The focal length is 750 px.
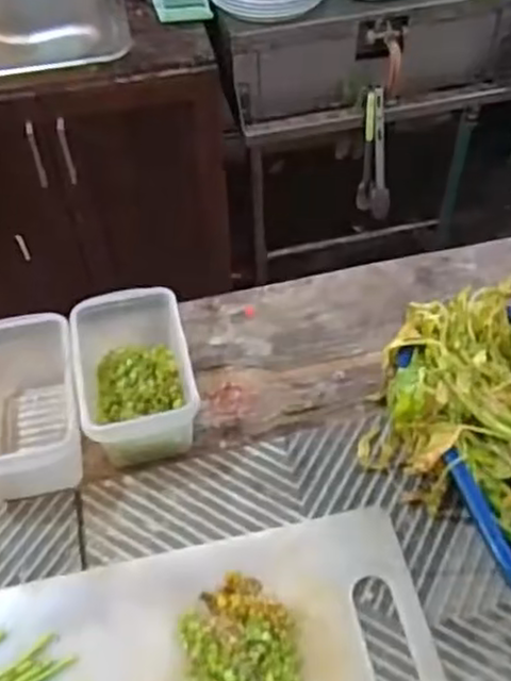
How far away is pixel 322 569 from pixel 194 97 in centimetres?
94.2

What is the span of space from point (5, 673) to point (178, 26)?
1146 mm

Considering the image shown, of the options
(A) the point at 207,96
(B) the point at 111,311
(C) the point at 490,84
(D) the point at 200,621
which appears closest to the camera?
(D) the point at 200,621

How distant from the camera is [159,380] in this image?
76.1 centimetres

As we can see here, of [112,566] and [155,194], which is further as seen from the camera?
[155,194]

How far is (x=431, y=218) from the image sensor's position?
2.00m

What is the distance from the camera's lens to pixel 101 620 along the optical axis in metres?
0.65

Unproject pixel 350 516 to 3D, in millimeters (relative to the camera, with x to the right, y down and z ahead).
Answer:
(86, 158, 691)

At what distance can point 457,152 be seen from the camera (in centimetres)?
169.4

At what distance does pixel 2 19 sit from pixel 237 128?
0.70m

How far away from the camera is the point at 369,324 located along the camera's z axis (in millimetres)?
817

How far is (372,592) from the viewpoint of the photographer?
654 millimetres

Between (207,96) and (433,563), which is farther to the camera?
(207,96)

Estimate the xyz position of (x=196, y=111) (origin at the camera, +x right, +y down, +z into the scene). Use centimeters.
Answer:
(-11.0, -42.6, 135.5)

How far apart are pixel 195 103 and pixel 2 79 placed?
351 millimetres

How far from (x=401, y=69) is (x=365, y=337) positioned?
0.78m

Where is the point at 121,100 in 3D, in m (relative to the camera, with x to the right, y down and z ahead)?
(-0.245, -0.439, 1.333)

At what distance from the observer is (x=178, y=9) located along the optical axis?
1.37 metres

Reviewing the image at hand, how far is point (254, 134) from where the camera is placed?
4.715ft

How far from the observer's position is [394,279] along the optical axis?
0.85 metres

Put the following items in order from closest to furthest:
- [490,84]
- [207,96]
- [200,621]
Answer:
[200,621]
[207,96]
[490,84]

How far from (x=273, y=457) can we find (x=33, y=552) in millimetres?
234

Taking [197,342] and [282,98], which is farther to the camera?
[282,98]
